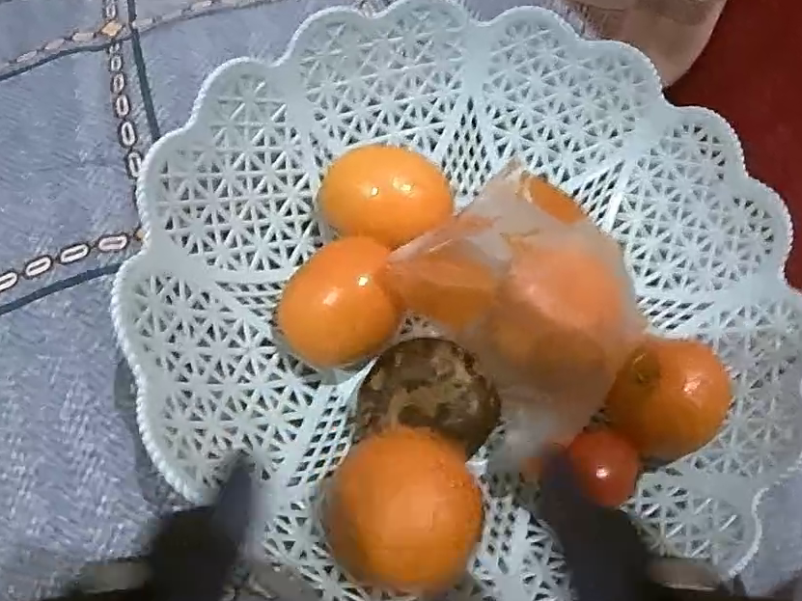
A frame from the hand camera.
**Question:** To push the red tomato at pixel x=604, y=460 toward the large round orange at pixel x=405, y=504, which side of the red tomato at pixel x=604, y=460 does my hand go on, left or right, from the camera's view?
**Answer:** right

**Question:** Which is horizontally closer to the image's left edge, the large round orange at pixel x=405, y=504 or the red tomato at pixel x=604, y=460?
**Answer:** the large round orange

